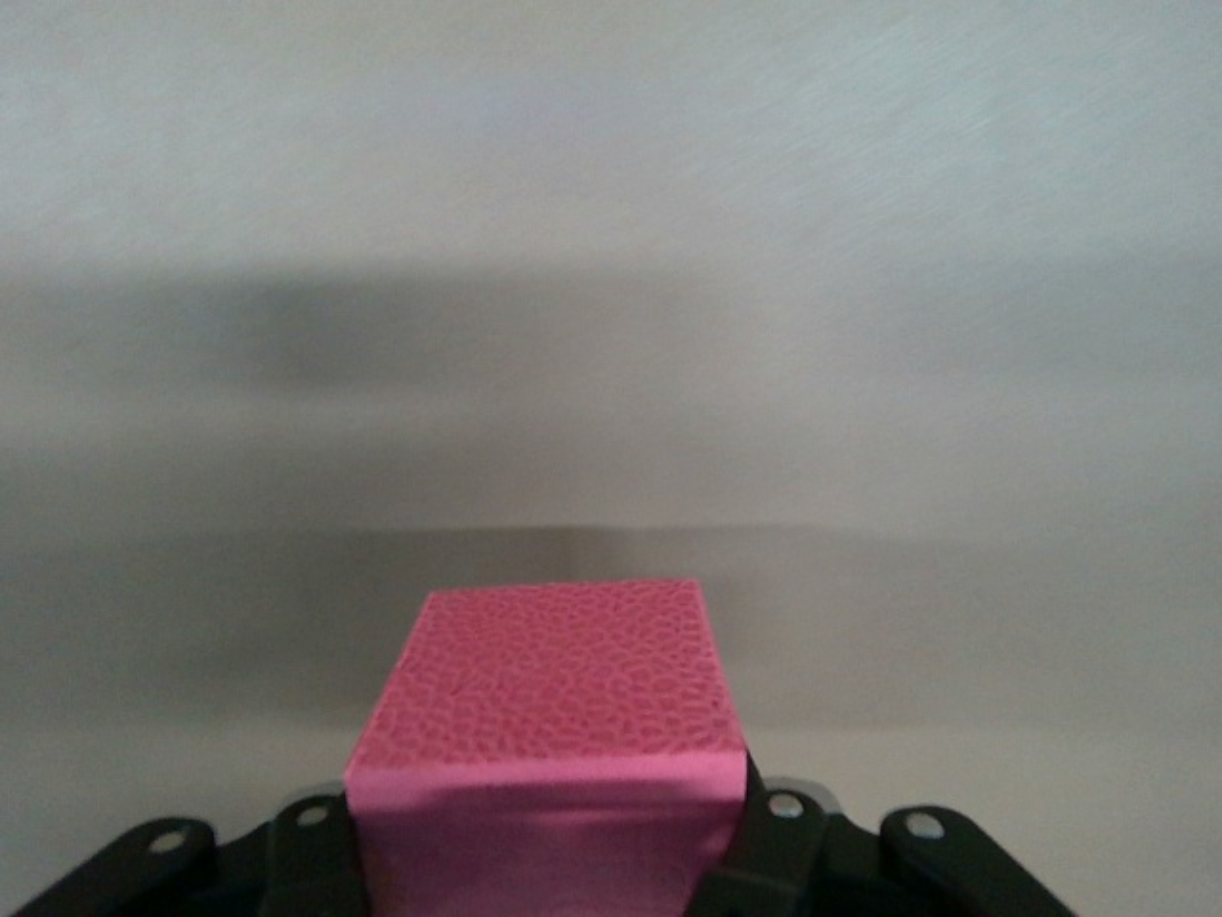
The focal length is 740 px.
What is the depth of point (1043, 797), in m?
0.239
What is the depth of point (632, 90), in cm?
18.1
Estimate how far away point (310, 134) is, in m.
0.186
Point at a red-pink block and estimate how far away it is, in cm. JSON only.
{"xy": [548, 763], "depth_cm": 10.7}
